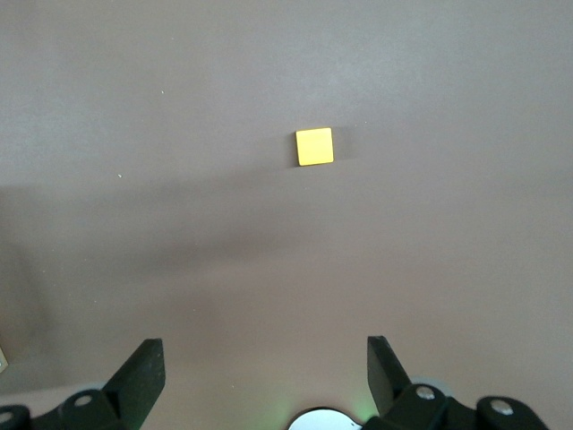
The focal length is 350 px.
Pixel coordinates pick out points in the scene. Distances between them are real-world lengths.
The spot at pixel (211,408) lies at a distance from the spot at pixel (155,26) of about 69 centimetres.
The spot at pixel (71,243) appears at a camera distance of 59 centimetres.
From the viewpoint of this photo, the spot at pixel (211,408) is 69 centimetres away.
